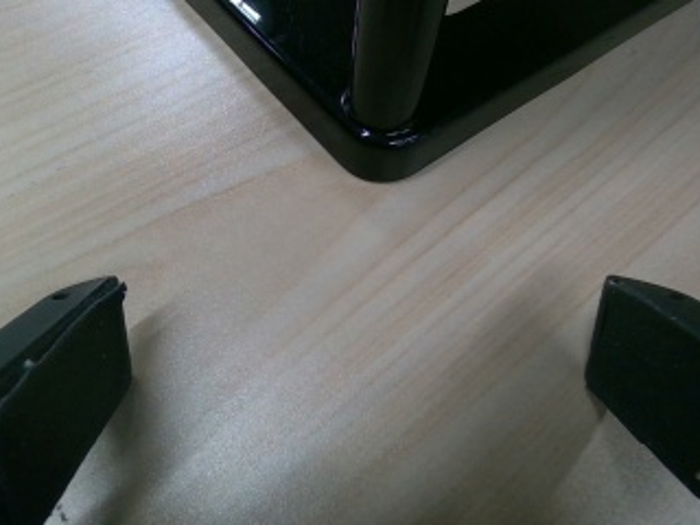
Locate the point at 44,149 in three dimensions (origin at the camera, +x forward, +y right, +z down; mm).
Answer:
(117, -79, -29)

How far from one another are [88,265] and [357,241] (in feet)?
0.204

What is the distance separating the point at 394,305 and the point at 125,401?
59 mm

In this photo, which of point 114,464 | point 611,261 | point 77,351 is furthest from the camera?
point 611,261

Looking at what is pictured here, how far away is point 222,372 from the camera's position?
0.314ft

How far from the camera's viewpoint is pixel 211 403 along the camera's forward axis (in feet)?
0.305

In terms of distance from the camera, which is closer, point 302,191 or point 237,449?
point 237,449

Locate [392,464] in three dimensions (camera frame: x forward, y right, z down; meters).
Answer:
(0.091, 0.008, 0.038)

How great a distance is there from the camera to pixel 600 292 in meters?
0.111

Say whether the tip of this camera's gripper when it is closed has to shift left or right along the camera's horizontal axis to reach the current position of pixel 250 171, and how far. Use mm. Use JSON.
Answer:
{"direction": "left", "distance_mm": 25}

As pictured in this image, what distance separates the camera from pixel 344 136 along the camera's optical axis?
11.2 centimetres

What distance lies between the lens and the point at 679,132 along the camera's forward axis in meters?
0.134

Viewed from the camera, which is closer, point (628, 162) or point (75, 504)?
point (75, 504)

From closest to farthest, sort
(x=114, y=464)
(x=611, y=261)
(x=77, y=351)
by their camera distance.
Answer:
(x=77, y=351)
(x=114, y=464)
(x=611, y=261)

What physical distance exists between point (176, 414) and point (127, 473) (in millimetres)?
13

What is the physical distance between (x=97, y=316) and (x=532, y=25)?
12.8cm

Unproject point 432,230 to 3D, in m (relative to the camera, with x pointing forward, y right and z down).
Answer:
(0.114, 0.019, -0.008)

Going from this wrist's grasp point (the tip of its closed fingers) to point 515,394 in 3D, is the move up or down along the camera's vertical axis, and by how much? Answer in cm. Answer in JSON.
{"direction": "down", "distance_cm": 1.9}

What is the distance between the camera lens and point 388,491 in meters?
0.089

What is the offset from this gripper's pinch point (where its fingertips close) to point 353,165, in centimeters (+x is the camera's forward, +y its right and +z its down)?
(0.3, 0.0, -3.1)

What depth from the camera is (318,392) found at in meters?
0.096

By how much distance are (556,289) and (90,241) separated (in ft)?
0.352

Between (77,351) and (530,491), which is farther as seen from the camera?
(530,491)

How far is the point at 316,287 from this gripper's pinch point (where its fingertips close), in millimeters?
11

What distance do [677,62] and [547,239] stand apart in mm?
78

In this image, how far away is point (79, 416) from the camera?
66mm

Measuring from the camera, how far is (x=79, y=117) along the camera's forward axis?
0.122 meters
